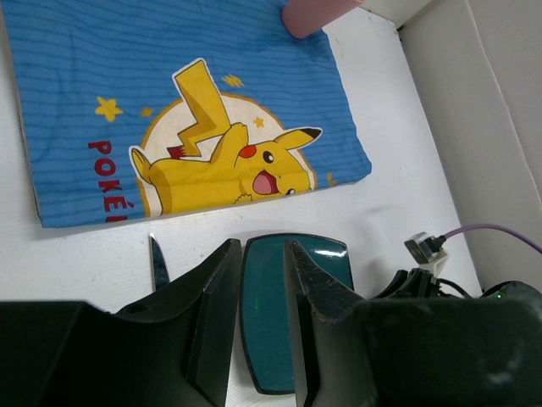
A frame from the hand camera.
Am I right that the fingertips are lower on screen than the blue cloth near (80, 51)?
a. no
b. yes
b
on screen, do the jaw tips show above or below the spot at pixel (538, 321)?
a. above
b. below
a
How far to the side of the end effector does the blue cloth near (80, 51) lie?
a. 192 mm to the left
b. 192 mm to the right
a
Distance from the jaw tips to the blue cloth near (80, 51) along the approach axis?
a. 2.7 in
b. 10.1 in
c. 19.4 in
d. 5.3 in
b
